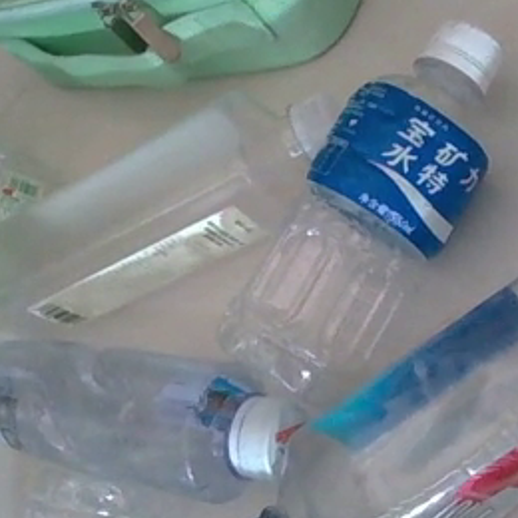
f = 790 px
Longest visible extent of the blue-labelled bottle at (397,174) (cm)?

15.9 cm.

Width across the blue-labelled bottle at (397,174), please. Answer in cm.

5.7 cm.

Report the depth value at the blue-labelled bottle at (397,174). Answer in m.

0.289 m.

